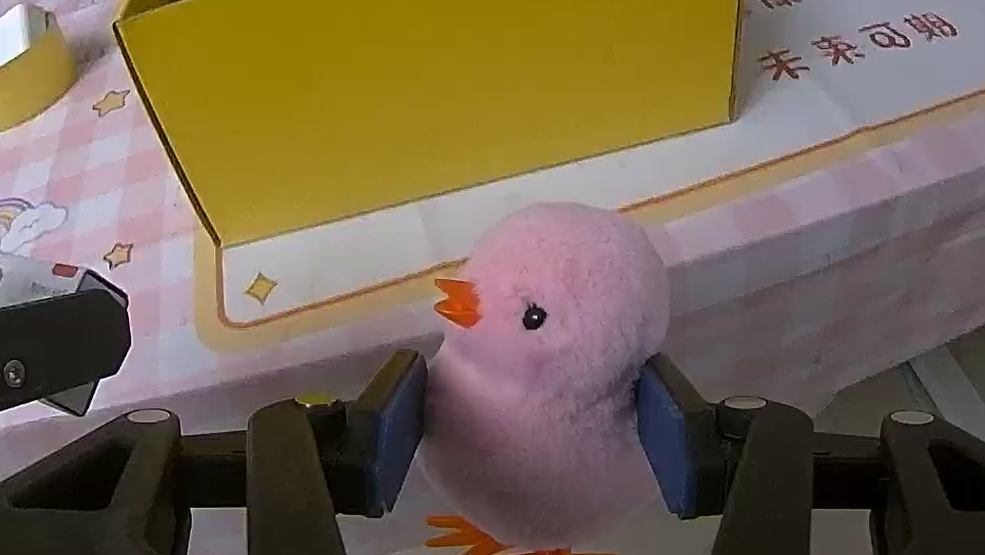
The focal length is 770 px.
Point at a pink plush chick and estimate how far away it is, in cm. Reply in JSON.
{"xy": [556, 309], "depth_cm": 12.6}
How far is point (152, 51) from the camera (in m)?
0.26
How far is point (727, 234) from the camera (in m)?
0.30
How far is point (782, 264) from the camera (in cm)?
31.4
